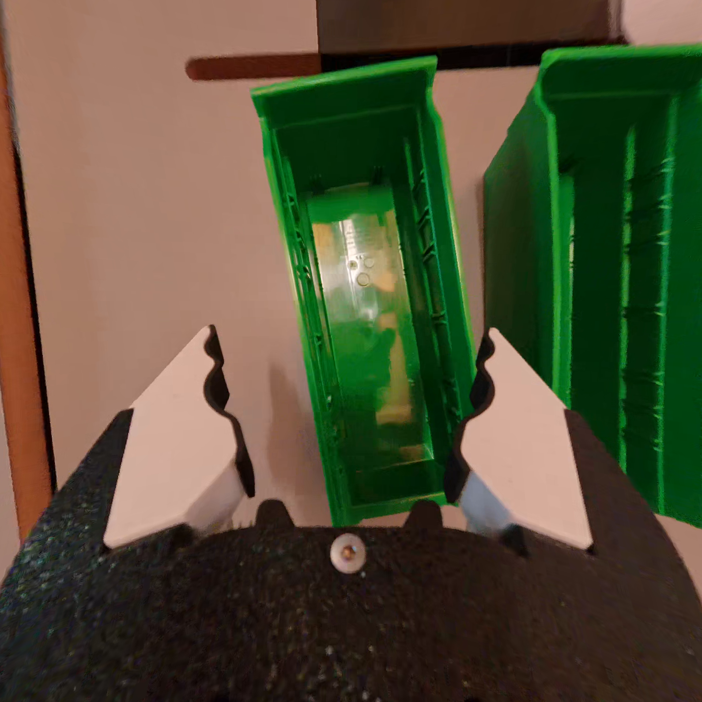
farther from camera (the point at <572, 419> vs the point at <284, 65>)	The point at <284, 65>.
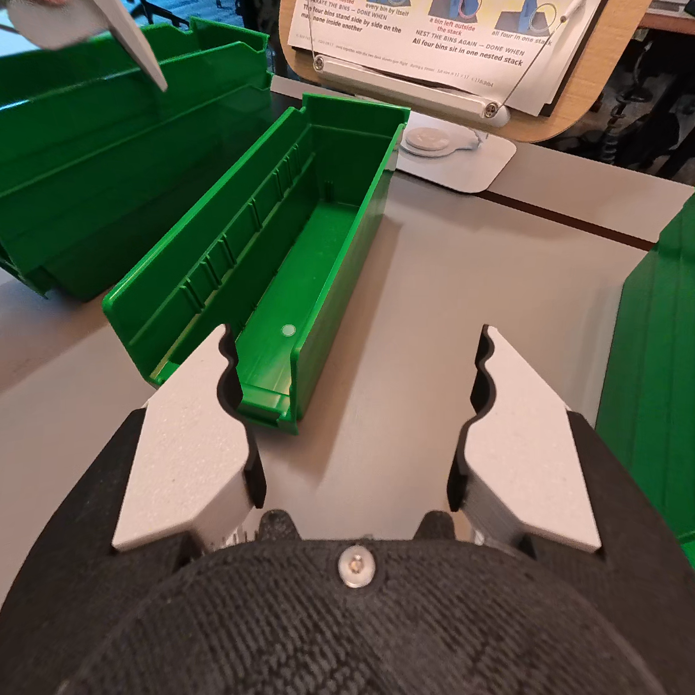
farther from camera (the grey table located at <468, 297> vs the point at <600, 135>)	The point at <600, 135>.
